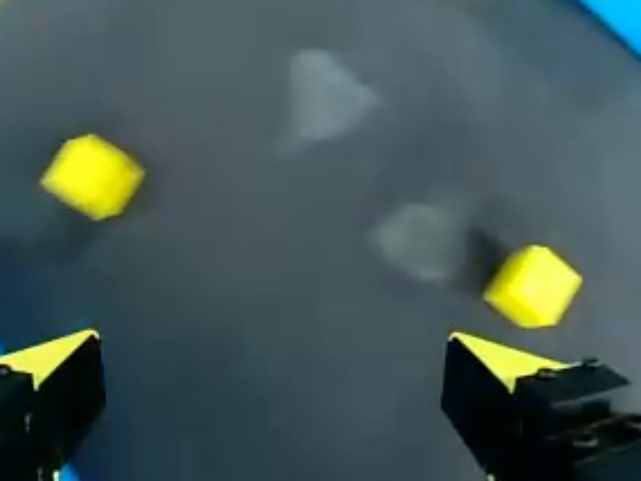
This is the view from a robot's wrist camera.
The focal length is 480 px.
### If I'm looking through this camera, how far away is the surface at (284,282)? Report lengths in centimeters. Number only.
24.7

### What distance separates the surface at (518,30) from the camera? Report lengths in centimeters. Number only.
28.5

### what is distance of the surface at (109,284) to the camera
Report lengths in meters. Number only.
0.244

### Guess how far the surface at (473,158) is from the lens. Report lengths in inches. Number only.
10.4

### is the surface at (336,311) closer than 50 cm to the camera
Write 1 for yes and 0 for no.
1

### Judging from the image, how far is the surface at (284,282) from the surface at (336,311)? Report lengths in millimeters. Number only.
31

